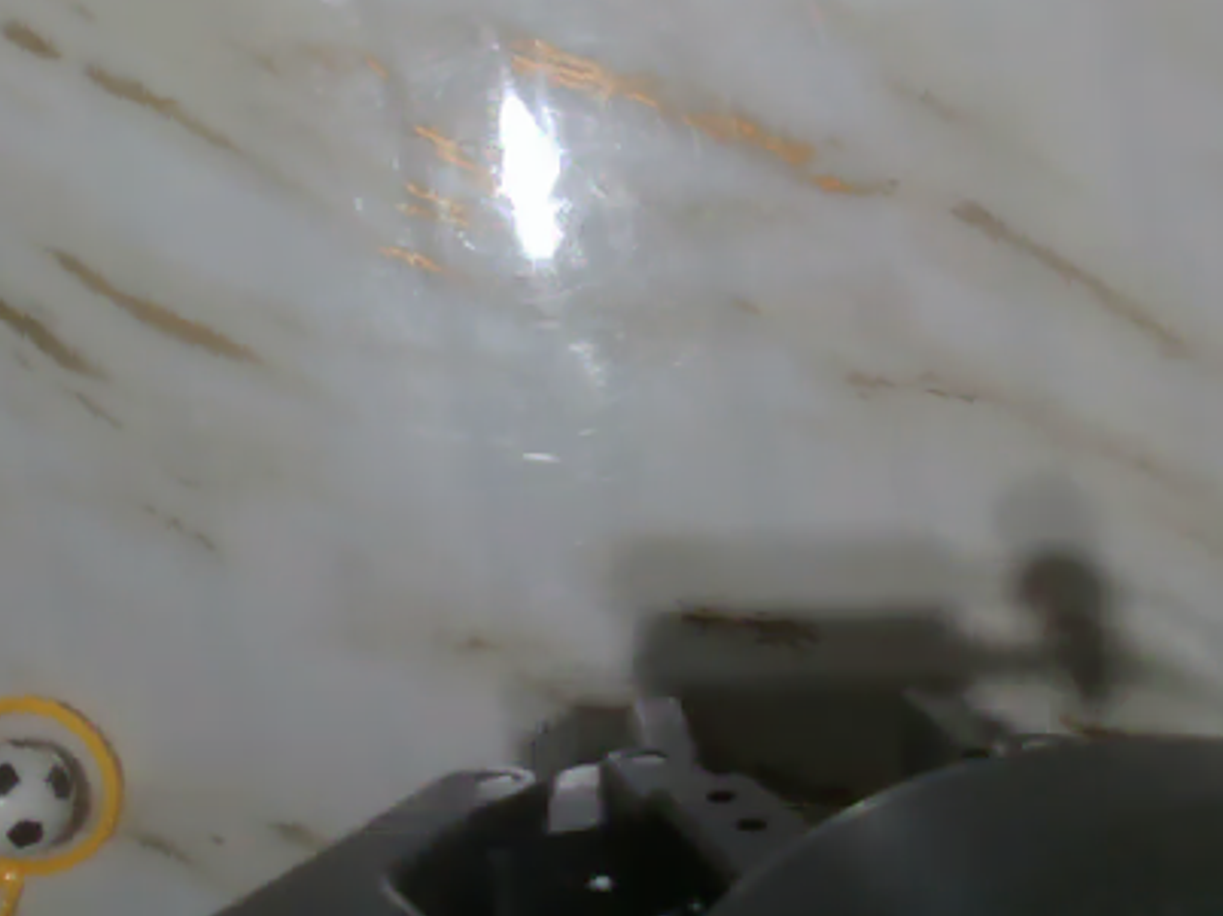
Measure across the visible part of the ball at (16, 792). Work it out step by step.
Physical size ≈ 3.8 cm
Edge pixels: (16, 744), (16, 856)
Apparent size = 856 - 744 = 112 px
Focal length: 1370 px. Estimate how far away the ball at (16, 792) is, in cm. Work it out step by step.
Depth = focal length × physical size / apparent size = 1370 × 3.8 / 112 = 46.5 cm
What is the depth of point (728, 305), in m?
0.45
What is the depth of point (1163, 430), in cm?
45.1
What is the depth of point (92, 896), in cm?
46.1
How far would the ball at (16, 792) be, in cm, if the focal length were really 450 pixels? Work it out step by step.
Depth = focal length × physical size / apparent size = 450 × 3.8 / 112 = 15.3 cm
